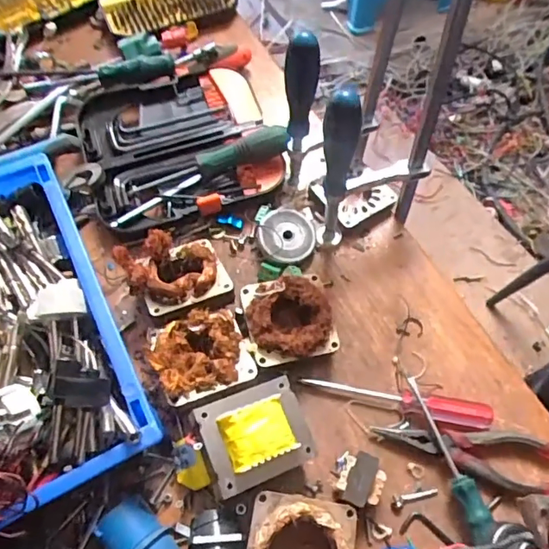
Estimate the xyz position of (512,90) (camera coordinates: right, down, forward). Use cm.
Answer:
(79.1, -61.3, 170.7)

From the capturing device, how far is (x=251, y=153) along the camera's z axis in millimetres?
570

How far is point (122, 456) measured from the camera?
0.384m

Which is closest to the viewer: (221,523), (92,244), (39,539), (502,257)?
(221,523)

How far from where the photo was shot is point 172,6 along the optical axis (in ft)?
2.418

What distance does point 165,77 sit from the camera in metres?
0.666

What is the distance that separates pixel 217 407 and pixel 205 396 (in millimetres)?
27

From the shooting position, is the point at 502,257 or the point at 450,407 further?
the point at 502,257

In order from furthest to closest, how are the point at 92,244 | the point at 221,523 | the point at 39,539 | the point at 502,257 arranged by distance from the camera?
1. the point at 502,257
2. the point at 92,244
3. the point at 39,539
4. the point at 221,523

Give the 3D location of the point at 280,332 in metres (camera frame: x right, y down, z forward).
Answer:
(0.005, 0.053, 0.471)

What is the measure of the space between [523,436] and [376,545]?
6.43 inches

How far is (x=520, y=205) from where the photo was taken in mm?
1452

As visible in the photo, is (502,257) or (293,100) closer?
(293,100)

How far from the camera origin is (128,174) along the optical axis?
58.3 cm

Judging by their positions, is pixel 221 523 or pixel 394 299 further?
pixel 394 299

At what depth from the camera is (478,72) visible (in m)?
1.742

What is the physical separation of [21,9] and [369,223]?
58.8cm

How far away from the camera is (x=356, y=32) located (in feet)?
6.151

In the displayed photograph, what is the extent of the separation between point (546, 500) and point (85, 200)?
529 millimetres

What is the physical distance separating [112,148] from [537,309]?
1088 mm

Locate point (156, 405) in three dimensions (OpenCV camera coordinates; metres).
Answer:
(-0.112, 0.124, 0.488)

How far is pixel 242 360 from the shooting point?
46.5 cm

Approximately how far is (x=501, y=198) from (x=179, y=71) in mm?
1098
